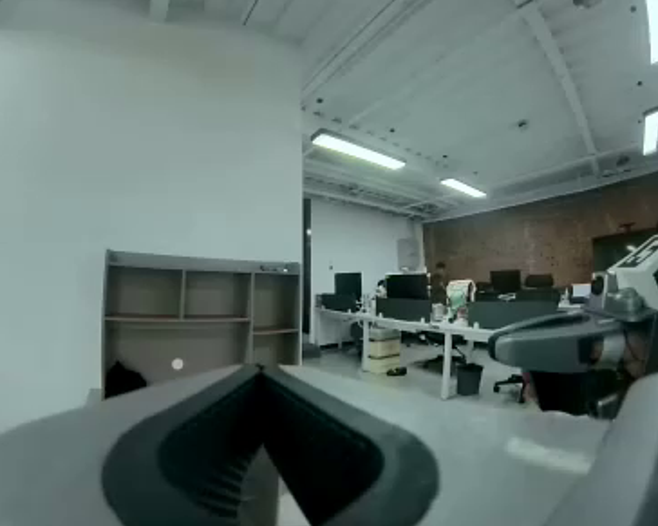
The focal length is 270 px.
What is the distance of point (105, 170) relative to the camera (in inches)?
34.60

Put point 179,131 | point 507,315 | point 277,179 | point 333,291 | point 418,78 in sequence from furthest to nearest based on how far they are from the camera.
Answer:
point 333,291 > point 507,315 > point 418,78 > point 277,179 > point 179,131

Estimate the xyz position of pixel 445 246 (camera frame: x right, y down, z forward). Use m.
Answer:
(2.493, -0.312, 5.858)

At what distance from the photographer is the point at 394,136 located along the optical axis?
313.8 centimetres

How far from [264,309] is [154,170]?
86.8 cm

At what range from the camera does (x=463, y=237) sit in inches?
220.47

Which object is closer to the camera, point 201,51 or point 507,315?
point 201,51

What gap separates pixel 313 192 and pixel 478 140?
8.044 ft

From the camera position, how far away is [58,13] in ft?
2.02

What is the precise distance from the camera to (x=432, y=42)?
1660 millimetres

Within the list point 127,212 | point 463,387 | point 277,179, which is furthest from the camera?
point 463,387

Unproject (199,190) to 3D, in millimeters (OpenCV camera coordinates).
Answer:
(-604, -341, 1155)

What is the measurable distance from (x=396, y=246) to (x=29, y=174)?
573.2 cm

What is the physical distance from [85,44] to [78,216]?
0.95 m

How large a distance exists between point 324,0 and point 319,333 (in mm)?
4431

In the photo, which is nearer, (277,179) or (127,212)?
(127,212)

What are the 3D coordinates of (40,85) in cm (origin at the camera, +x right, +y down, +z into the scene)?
(-128.6, -81.1, 63.9)

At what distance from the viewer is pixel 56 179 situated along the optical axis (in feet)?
2.43

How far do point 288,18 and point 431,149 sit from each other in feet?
8.65

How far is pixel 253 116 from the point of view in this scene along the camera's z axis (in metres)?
1.35

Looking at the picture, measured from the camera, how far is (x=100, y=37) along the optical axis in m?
0.79

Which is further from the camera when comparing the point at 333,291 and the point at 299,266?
the point at 333,291

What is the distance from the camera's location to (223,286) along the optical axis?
121.2 centimetres
